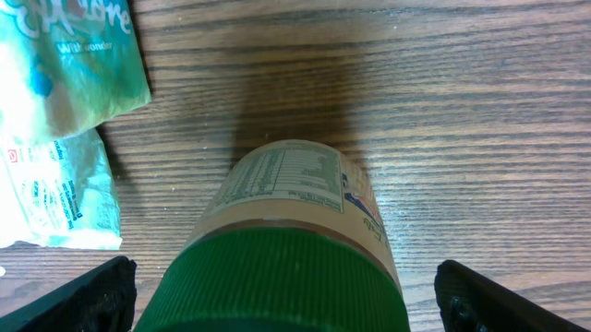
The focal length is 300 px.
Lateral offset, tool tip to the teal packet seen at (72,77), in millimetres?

63 mm left, approximately.

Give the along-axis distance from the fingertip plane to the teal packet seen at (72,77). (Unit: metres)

0.015 m forward.

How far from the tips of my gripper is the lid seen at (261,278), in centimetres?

3.8 cm from the fingertips.

